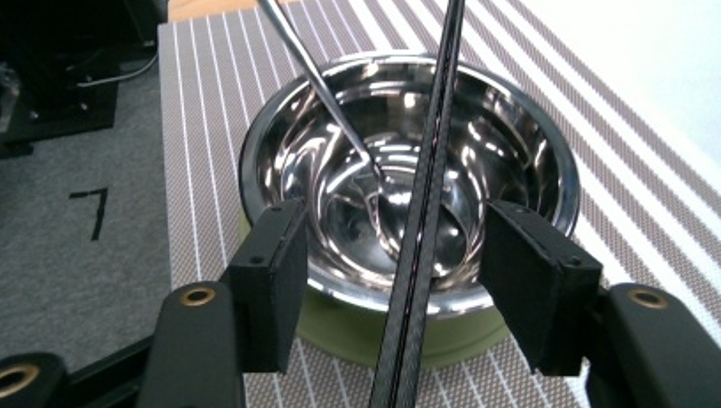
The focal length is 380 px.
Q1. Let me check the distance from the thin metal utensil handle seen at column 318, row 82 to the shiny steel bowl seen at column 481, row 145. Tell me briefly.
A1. Close to 8.7 centimeters.

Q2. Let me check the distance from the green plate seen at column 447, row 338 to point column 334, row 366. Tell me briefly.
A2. Close to 4.9 centimeters.

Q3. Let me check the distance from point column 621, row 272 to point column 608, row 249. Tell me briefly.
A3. Close to 1.2 centimeters.

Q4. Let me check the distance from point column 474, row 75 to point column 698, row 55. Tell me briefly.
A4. Close to 21.6 centimeters.

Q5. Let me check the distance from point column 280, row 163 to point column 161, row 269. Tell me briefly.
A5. Close to 86.6 centimeters.

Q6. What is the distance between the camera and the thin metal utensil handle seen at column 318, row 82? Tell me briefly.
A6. I'd estimate 18.2 centimeters.

